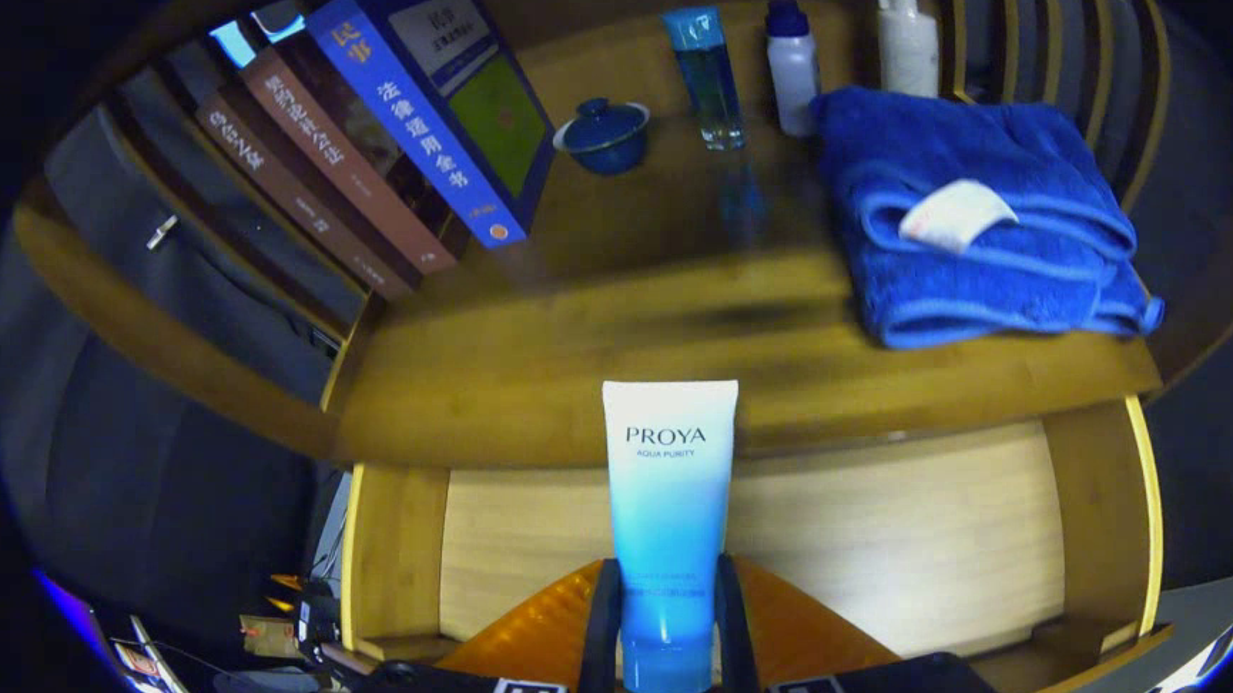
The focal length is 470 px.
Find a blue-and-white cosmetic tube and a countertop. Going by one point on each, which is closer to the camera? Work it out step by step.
Blue-and-white cosmetic tube: pixel (666, 515), depth ≈ 14.3 cm
Countertop: pixel (633, 342), depth ≈ 25.2 cm
Depths: 14.3 < 25.2
Closer to the camera: blue-and-white cosmetic tube
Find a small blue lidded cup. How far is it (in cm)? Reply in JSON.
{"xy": [602, 137], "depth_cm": 28.7}
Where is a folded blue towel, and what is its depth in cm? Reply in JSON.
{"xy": [974, 221], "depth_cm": 14.8}
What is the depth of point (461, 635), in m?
0.299
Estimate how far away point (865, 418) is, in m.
0.197
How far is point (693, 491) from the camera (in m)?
0.145
